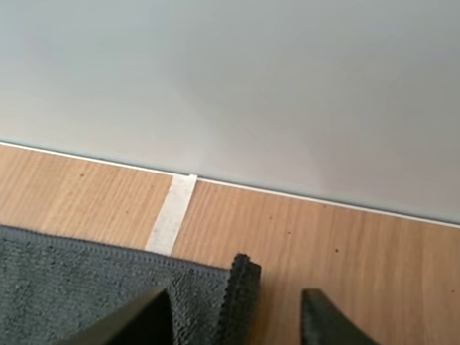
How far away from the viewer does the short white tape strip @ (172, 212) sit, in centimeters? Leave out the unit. 16.7
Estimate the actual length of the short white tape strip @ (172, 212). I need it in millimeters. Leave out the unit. 36
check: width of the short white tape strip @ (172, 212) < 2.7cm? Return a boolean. True
